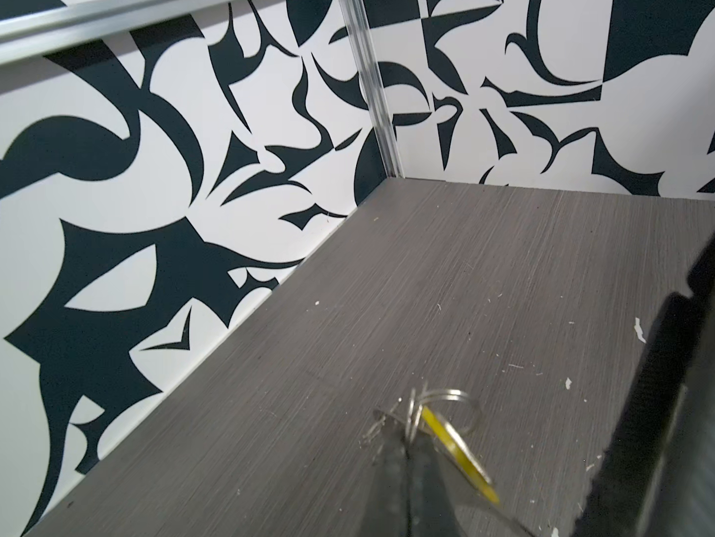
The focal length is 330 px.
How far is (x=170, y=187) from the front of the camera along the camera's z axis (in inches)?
20.92

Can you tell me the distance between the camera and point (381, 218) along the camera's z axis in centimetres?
71.4

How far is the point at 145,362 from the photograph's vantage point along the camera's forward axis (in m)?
0.546

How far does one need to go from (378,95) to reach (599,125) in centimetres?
47.6

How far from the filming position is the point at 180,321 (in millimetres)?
572

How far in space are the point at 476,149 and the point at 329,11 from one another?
15.80 inches

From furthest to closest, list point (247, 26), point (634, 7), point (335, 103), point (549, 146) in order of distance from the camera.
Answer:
point (335, 103)
point (549, 146)
point (247, 26)
point (634, 7)

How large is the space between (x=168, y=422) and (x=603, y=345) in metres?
0.576

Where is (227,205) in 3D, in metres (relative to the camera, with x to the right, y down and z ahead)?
(-0.215, -0.101, 0.598)

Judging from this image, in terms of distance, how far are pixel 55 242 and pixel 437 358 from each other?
486mm

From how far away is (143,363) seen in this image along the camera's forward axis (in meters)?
0.543

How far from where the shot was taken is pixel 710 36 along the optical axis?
388 millimetres

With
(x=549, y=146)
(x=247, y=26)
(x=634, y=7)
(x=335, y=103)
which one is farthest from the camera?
(x=335, y=103)

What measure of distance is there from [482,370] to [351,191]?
535mm

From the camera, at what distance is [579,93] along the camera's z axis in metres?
0.527

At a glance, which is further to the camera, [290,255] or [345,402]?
[290,255]

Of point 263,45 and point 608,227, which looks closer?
point 608,227

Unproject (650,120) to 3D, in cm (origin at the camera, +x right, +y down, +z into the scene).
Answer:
(49.0, -23.1, 48.4)

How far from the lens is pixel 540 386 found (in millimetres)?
348

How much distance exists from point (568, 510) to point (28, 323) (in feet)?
2.000

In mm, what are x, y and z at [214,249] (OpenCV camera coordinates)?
(-233, -31, 594)

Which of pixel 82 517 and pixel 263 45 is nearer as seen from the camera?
pixel 82 517

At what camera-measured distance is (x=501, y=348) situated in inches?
15.65
